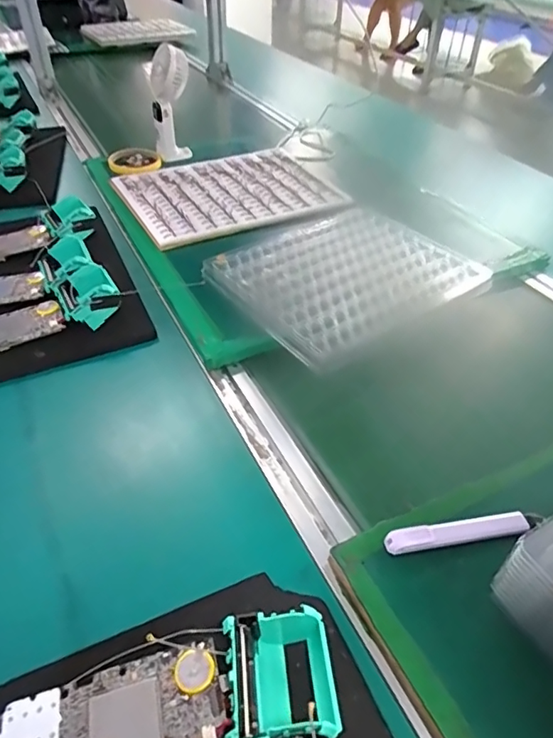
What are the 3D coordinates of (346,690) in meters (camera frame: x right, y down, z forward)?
(0.044, 0.201, 0.323)

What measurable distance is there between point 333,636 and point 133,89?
8.168 feet

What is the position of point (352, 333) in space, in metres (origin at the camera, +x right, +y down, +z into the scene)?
(0.083, -0.039, 0.567)

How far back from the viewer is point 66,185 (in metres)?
1.017

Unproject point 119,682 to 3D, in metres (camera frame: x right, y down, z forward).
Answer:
(-0.097, 0.194, 0.319)

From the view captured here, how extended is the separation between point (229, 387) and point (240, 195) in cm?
42.9

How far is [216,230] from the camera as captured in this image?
0.759m

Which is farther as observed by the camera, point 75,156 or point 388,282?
point 75,156

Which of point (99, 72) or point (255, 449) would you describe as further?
point (99, 72)

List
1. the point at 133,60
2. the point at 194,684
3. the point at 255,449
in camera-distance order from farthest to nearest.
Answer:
the point at 133,60, the point at 255,449, the point at 194,684

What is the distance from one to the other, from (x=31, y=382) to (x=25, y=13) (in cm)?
148.0

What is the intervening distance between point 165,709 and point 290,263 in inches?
19.95

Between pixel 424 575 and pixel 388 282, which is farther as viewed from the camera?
pixel 388 282

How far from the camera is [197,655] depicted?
0.323 m

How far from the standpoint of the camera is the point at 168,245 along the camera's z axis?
0.734m

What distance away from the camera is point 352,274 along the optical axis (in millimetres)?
658

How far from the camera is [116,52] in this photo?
210.5cm

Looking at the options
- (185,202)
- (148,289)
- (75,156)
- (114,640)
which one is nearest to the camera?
(114,640)

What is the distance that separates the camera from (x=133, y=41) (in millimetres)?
2103

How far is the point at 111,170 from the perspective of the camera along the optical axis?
0.992 metres

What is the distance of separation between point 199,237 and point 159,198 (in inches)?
5.51

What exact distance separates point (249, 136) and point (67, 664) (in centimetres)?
159.4

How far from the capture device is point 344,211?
80.2cm
